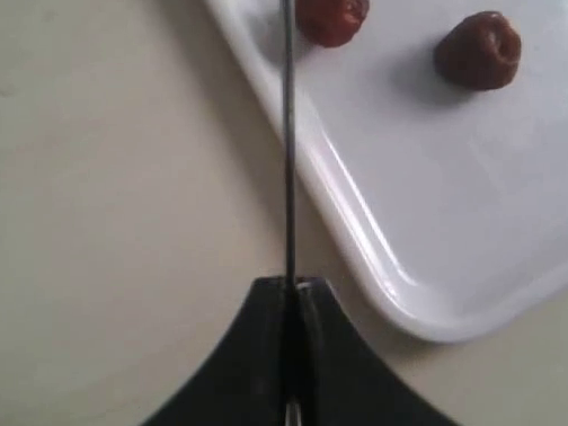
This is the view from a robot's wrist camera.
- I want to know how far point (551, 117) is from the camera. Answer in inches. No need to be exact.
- 8 inches
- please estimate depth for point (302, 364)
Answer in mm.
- 98 millimeters
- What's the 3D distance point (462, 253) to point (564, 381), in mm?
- 54 millimeters
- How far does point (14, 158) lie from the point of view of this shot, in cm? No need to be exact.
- 18 centimeters
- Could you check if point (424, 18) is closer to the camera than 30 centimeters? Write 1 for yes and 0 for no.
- 1
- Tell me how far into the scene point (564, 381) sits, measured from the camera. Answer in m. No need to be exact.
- 0.20 meters
